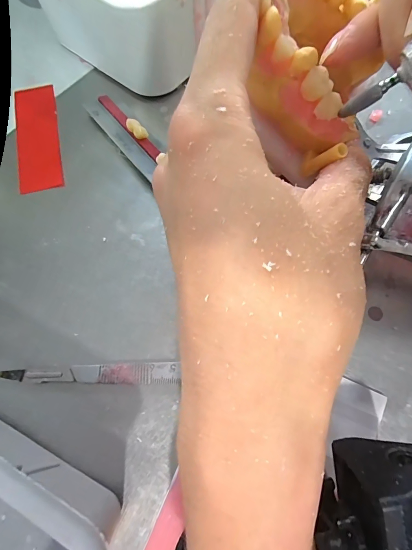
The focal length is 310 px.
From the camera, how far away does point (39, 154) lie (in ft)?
0.627

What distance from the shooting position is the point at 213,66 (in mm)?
91

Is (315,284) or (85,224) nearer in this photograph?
(315,284)

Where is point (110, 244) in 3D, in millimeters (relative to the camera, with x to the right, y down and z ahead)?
(-52, -17, 170)

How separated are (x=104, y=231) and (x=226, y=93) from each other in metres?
0.109

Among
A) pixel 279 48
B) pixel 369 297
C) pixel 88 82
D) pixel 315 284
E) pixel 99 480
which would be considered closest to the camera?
pixel 315 284

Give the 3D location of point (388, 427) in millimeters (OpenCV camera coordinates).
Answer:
(80, 67, 137)

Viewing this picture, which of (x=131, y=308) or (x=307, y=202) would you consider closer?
(x=307, y=202)

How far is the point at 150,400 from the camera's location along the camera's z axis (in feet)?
0.469

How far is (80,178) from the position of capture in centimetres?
18.2

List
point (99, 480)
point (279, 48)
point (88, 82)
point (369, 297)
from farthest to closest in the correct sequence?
point (88, 82) > point (369, 297) > point (99, 480) > point (279, 48)

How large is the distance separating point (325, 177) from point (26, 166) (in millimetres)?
174

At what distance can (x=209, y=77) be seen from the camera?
90mm

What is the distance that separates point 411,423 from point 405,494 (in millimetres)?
60

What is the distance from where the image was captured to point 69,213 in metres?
0.177

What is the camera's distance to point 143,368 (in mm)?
145

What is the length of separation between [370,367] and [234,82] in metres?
0.133

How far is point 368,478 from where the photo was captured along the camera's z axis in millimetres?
97

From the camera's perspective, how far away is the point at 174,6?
0.528ft

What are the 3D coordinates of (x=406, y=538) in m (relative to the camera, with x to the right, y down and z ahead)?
(0.056, 0.074, 0.087)

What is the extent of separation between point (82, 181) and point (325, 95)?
0.444ft

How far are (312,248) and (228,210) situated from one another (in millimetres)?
24

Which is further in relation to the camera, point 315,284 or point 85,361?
point 85,361
